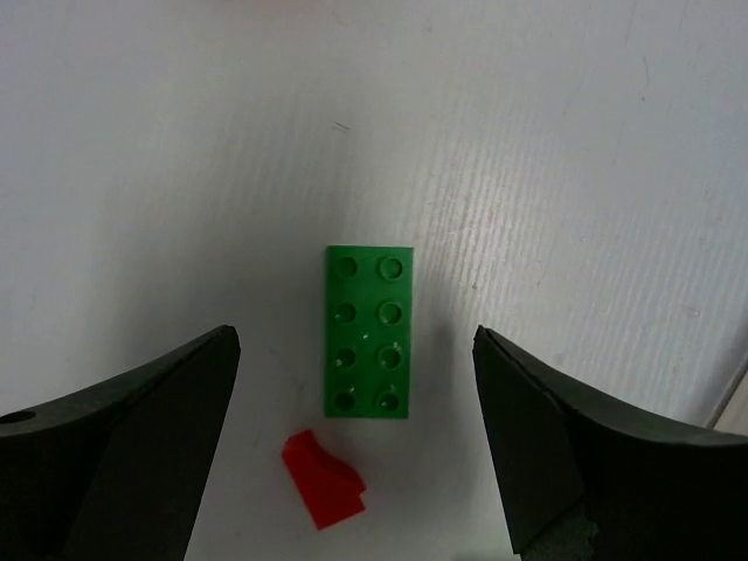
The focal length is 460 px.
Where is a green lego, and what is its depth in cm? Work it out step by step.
Position in the image: (369, 279)
Edge pixels: (365, 417), (370, 247)
Apparent size = √((370 - 365)² + (417 - 247)²) = 170 px
Physical size ≈ 6.3 cm
Depth = focal length · physical size / apparent size = 460 · 6.3 / 170 = 17.0 cm
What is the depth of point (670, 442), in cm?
5.8
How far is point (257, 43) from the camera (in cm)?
17.1
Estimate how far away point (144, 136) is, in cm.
17.3
